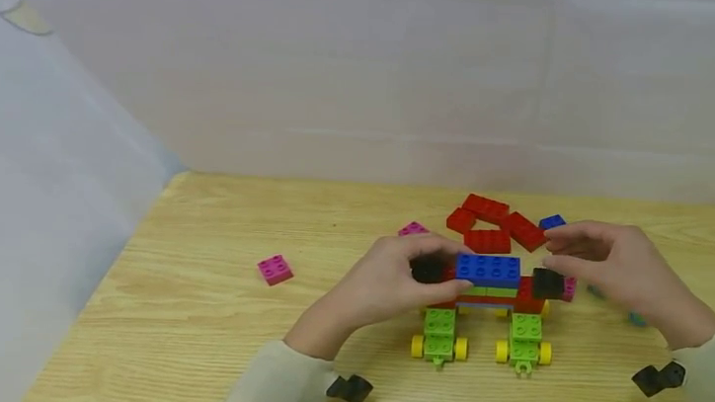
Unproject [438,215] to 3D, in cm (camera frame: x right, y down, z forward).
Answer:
(11.4, 2.1, 66.5)

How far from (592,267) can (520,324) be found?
0.110 metres

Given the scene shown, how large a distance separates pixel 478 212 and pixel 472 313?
0.169 meters

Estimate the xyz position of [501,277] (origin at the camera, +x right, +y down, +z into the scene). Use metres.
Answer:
(0.136, 0.080, 0.433)

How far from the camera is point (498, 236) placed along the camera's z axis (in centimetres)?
60.5

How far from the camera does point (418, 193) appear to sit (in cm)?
69.9

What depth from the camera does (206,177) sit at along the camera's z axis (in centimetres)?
78.3

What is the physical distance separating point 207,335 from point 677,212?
647mm

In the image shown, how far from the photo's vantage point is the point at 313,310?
43.5 centimetres

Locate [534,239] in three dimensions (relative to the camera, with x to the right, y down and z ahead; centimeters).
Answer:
(23.7, 5.5, 60.5)

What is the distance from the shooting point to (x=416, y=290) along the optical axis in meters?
0.425

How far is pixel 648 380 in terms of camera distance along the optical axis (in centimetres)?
37.9

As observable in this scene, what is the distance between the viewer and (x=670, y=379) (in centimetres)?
34.8

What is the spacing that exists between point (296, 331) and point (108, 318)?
0.306m

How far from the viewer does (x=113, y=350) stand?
1.940 feet

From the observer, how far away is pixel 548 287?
44.4 centimetres

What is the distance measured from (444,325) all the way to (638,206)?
1.179ft
